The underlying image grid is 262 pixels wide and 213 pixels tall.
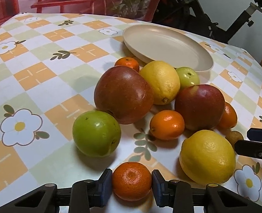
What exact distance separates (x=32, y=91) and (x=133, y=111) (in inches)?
5.89

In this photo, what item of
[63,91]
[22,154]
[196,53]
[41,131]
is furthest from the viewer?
[196,53]

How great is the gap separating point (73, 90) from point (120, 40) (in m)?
0.187

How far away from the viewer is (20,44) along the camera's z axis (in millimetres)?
309

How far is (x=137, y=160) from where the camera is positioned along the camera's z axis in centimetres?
18.4

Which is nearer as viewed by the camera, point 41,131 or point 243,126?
point 41,131

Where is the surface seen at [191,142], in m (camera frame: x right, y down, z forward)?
(0.059, 0.034, 0.161)

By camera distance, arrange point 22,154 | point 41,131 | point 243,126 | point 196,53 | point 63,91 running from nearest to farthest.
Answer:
1. point 22,154
2. point 41,131
3. point 63,91
4. point 243,126
5. point 196,53

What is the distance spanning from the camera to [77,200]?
7.5 centimetres

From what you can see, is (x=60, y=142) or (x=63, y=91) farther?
(x=63, y=91)

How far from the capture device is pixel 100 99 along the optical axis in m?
0.186

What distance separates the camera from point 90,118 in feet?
0.518

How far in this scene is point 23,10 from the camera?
60.1cm

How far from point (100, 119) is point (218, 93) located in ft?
0.500

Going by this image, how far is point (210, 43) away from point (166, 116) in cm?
43.7

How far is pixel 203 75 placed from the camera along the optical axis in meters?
0.341

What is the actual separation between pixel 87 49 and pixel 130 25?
0.195 m

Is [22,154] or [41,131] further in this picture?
[41,131]

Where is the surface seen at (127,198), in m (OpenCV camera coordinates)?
(-0.003, 0.074, 0.129)

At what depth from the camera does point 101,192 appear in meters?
0.100

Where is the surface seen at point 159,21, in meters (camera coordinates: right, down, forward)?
(0.240, -0.741, 1.389)

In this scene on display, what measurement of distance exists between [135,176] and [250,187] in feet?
0.579

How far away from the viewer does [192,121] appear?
20.8cm
